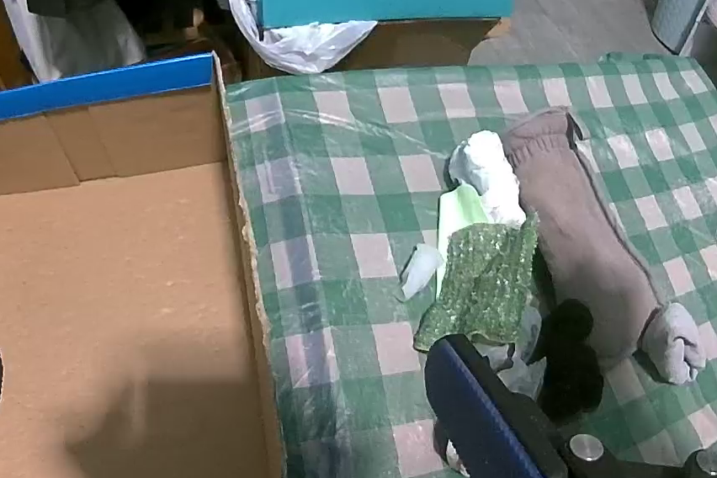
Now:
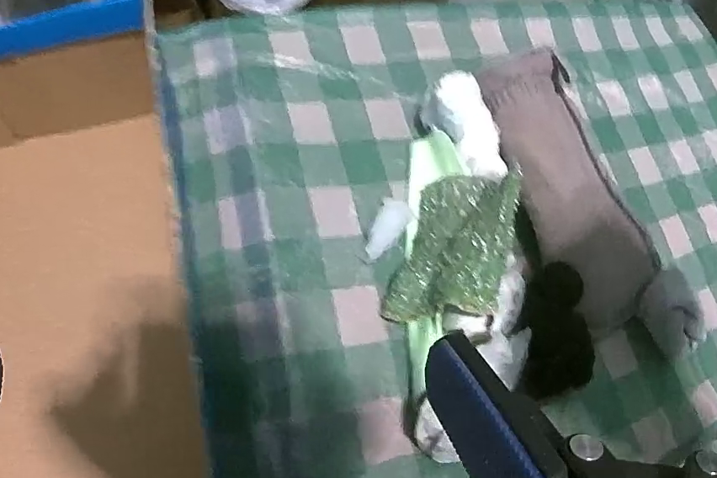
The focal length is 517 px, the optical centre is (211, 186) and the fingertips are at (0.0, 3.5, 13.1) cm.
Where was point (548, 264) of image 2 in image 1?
[562, 302]
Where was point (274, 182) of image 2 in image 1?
[321, 228]
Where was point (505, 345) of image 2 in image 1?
[524, 371]
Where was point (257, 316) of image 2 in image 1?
[307, 347]
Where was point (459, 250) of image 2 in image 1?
[484, 289]
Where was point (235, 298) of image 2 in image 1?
[287, 331]
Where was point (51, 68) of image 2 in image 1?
[122, 117]
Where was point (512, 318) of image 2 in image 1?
[530, 348]
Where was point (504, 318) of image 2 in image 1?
[523, 348]
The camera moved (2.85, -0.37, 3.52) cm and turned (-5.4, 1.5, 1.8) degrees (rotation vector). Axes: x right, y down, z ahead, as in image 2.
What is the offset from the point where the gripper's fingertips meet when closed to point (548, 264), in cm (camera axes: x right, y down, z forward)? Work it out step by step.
In image 1: (562, 302)
Lens distortion: too large to triangulate
Depth by eye ≈ 27.4 cm
Right of the camera ≈ 21.3 cm
Down from the camera ≈ 4.9 cm
Offset = (right, down, depth) - fingertips = (21.3, 4.9, 27.4) - (0.0, 3.5, 13.1) = (21.3, 1.4, 14.3) cm
Between the fingers? no
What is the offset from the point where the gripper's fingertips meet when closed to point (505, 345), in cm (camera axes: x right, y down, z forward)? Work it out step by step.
In image 1: (524, 371)
Lens distortion: too large to triangulate
Depth by eye ≈ 23.0 cm
Right of the camera ≈ 15.4 cm
Down from the camera ≈ 8.3 cm
Offset = (right, down, depth) - fingertips = (15.4, 8.3, 23.0) - (0.0, 3.5, 13.1) = (15.4, 4.8, 9.9) cm
Between the fingers? no
